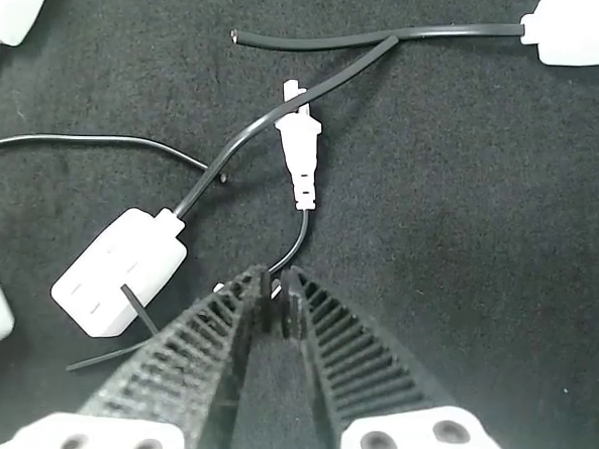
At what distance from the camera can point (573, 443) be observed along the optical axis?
0.541ft

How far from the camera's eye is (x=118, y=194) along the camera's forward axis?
0.21 meters

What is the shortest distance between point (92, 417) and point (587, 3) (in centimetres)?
21.2

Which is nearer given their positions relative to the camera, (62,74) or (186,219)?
(186,219)

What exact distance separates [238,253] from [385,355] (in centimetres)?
11.0

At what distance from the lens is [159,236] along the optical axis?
0.18 m

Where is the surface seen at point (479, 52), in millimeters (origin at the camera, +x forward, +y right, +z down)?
(199, 78, -74)

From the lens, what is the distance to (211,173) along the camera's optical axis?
194mm

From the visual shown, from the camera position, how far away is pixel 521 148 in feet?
0.62

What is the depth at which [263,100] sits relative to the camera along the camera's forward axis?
0.686 feet

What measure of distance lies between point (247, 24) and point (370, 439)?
19.6 centimetres

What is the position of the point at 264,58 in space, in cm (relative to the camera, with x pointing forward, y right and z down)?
(21.3, -1.6, -7.7)

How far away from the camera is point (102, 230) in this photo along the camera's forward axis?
0.21 meters

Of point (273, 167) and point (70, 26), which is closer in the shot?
point (273, 167)

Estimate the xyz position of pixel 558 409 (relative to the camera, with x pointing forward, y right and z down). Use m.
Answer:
(0.168, 0.094, 0.067)

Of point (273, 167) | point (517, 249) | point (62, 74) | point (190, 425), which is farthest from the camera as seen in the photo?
point (62, 74)

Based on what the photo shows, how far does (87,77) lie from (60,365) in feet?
0.44

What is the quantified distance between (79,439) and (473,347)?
144 millimetres

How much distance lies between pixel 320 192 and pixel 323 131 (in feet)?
0.09

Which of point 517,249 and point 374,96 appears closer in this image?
point 517,249

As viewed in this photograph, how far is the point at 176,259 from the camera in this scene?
18.9 cm

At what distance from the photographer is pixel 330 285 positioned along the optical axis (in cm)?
18.6

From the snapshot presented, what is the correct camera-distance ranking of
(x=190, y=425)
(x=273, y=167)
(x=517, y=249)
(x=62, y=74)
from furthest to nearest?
(x=62, y=74) > (x=273, y=167) > (x=517, y=249) > (x=190, y=425)
